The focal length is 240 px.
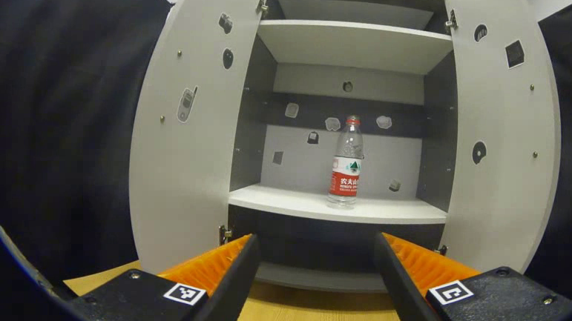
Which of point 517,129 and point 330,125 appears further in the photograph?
point 330,125

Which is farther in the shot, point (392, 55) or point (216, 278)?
point (392, 55)

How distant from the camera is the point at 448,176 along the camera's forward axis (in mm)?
442

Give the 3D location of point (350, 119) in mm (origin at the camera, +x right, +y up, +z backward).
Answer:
(141, 100, -499)

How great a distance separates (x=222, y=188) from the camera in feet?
1.508

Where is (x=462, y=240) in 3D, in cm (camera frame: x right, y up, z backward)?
(30.7, -18.6, -32.4)

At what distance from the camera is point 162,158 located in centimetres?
28.0

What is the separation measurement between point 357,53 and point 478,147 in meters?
0.422

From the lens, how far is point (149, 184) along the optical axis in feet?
0.856

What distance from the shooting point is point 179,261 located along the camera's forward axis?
1.068 feet

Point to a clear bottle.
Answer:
(346, 162)

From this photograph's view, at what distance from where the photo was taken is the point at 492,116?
263 mm

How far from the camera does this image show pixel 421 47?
0.435 metres

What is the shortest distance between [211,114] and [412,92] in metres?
0.610

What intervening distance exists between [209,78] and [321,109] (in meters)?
0.438

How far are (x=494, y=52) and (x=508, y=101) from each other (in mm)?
102

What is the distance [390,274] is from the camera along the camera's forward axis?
11.1 centimetres

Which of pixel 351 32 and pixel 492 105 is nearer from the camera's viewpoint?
pixel 492 105
